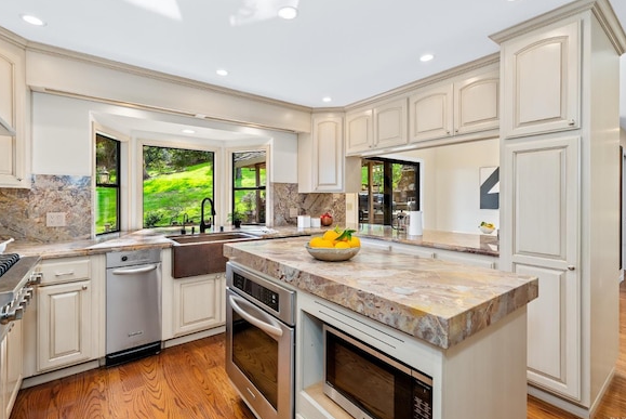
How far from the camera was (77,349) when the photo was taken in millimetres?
2252

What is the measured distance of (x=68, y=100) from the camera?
2545mm

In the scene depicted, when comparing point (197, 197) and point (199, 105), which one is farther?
point (197, 197)

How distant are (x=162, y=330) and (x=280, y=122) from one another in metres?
2.50

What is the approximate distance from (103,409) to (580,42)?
363 centimetres

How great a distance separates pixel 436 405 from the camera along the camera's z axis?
2.97 ft

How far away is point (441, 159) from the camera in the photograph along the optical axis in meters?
5.67

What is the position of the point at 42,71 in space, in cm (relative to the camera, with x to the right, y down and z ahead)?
(-203, -103, 229)

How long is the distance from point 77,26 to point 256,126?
1895mm

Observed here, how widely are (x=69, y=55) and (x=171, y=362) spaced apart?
2.54 metres

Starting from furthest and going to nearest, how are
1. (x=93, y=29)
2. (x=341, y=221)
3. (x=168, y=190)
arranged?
(x=341, y=221), (x=168, y=190), (x=93, y=29)

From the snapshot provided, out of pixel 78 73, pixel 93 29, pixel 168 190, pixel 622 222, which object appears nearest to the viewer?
pixel 93 29

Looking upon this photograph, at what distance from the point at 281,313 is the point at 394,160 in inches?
163

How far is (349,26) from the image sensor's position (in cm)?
210

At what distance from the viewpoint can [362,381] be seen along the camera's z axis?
1.20 meters

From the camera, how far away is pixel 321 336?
4.75 feet

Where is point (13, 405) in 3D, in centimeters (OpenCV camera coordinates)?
(-182, 119, 187)

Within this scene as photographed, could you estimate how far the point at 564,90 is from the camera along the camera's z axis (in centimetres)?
196

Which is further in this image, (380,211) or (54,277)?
(380,211)

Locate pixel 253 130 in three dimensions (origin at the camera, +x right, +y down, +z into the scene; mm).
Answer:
(-715, -942, 3738)

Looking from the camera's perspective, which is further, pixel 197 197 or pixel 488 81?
pixel 197 197

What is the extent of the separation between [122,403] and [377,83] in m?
3.32

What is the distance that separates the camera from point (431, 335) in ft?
2.88
